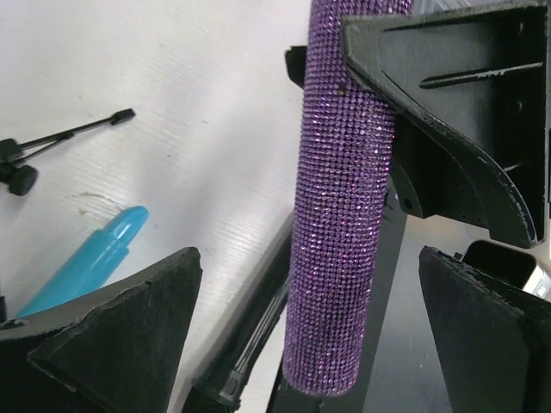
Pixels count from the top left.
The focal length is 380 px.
is the spot at pixel (210, 156) closer than 180 millimeters to the camera
True or false? false
Say the depth of the spot at pixel (365, 18). about 131 millimeters
Taking depth into account, what's the distance between the spot at pixel (103, 109) and the spot at pixel (397, 342)? about 438 millimeters
Which is at less depth: the spot at pixel (537, 234) or the spot at pixel (397, 342)? the spot at pixel (537, 234)
190 millimeters: is the spot at pixel (103, 109) farther than that from the camera? True or false? true
